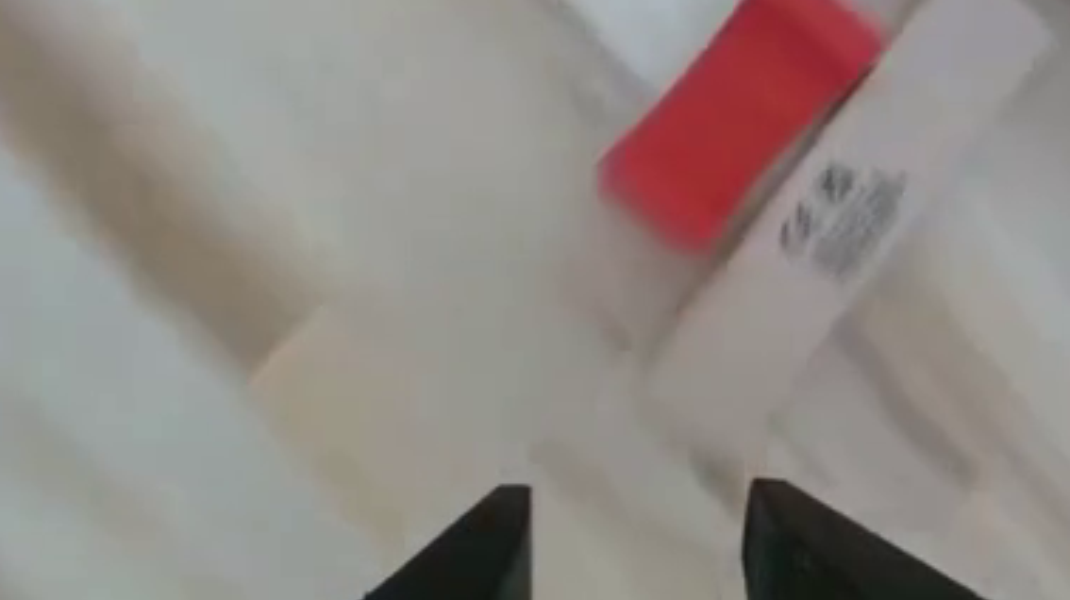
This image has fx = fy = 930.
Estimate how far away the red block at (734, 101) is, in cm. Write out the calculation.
Real size ≈ 2.9 cm
Opposite edges: (691, 64), (788, 147)
Apparent size = √((788 - 691)² + (147 - 64)²) = 128 px
Distance from the camera = focal length · real size / apparent size = 930 · 2.9 / 128 = 21.1 cm
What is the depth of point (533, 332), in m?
0.235
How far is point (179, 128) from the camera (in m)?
0.234
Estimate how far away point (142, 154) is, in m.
0.236
